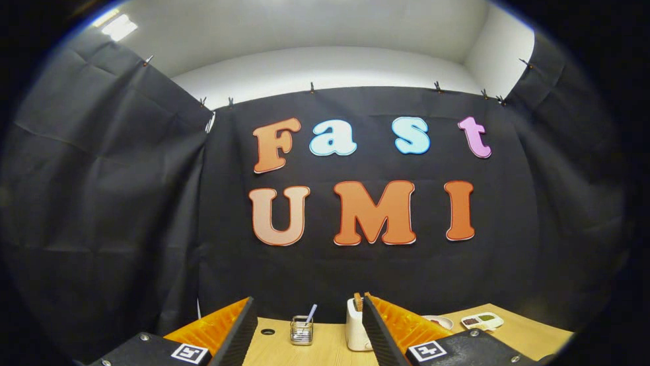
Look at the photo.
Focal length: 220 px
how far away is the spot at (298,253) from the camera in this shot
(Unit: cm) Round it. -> About 87 centimetres
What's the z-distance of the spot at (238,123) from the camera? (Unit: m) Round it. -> About 1.22 metres
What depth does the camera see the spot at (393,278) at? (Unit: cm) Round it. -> About 77 centimetres
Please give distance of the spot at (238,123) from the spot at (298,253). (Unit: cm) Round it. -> About 95 centimetres
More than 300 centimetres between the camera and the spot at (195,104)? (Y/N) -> N
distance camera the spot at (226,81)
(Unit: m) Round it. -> About 1.75 metres
